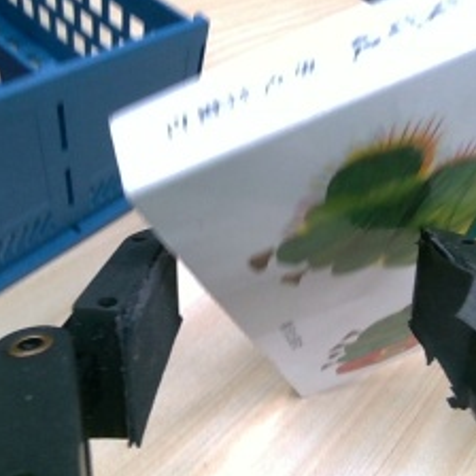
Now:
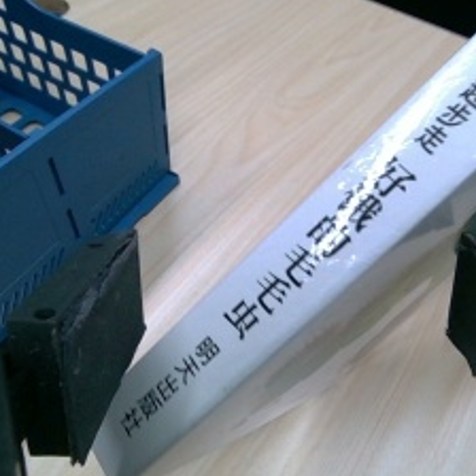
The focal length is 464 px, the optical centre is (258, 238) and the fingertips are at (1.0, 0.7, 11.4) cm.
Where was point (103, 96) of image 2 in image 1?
[134, 52]
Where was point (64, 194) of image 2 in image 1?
[67, 150]
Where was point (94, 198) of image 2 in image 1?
[98, 164]
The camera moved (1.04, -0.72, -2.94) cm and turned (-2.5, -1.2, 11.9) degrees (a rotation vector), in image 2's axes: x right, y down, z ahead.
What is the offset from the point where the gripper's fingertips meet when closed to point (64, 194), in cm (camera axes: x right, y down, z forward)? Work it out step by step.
In image 1: (67, 150)
Lens distortion: small
Corrected for the turn = (67, 150) rotated by (2.5, 1.2, -11.9) degrees = (61, 170)
Disparity in y = 170 - 194 = -24 px
Pixels from centre = 170 - 238 = -68 px
Depth = (focal length · move down - pixels from centre · move ahead) / disparity = (464 · (-0.72) - (-68) · (-2.94)) / (-24) = (-334.08 - 199.92) / (-24) = -534 / (-24) = 22.2 cm
Right of the camera = (x - centre x) · depth / focal length = (64 - 258) · 22.2 / 464 = -9.3 cm
Down from the camera = (y - centre y) · depth / focal length = (194 - 238) · 22.2 / 464 = -2.1 cm
Offset = (right, down, depth) - fingertips = (-9.3, -2.1, 22.2) - (1.0, 0.7, 11.4) = (-10.3, -2.8, 10.8) cm
Would closing now pinch that exact spot? no
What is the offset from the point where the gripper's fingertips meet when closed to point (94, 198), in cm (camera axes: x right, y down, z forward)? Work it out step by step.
In image 1: (98, 164)
Lens distortion: small
Corrected for the turn = (98, 164) rotated by (2.5, 1.2, -11.9) degrees = (94, 178)
Disparity in y = 178 - 198 = -20 px
Pixels from centre = 178 - 238 = -60 px
Depth = (focal length · move down - pixels from centre · move ahead) / disparity = (464 · (-0.72) - (-60) · (-2.94)) / (-20) = (-334.08 - 176.4) / (-20) = -510.48 / (-20) = 25.5 cm
Right of the camera = (x - centre x) · depth / focal length = (94 - 258) · 25.5 / 464 = -9.0 cm
Down from the camera = (y - centre y) · depth / focal length = (198 - 238) · 25.5 / 464 = -2.2 cm
Offset = (right, down, depth) - fingertips = (-9.0, -2.2, 25.5) - (1.0, 0.7, 11.4) = (-10.0, -2.9, 14.1) cm
Would closing now pinch that exact spot? no
